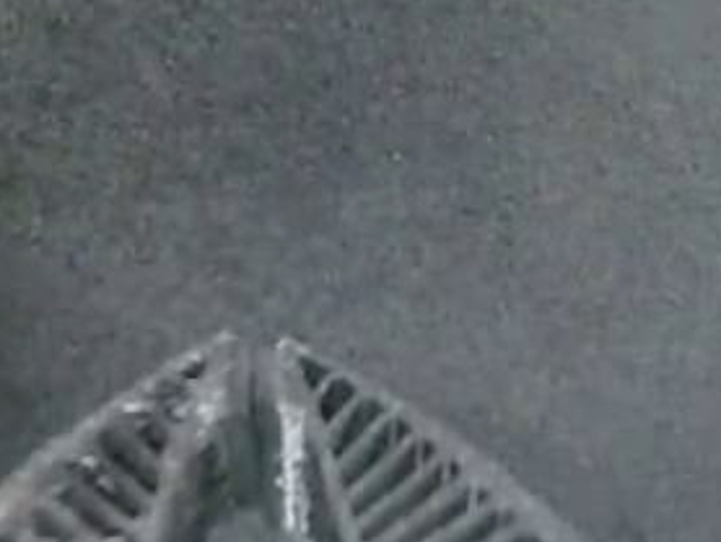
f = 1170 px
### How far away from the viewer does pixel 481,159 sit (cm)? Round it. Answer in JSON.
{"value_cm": 21}

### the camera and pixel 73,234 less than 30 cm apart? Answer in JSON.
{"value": true}

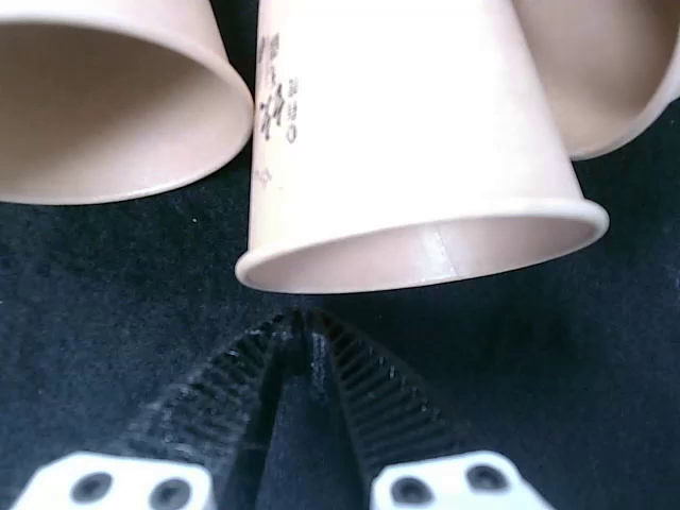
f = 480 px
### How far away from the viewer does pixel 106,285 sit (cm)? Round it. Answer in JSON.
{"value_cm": 14}

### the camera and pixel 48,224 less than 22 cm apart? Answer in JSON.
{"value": true}

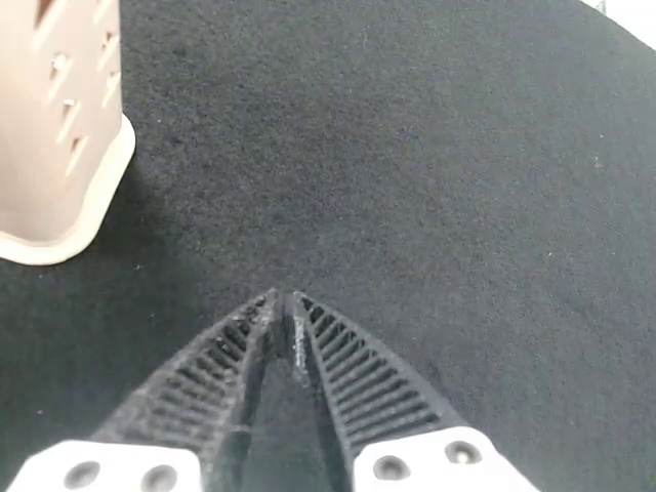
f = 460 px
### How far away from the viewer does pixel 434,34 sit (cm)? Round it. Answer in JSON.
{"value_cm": 28}

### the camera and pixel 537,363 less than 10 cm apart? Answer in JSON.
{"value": false}

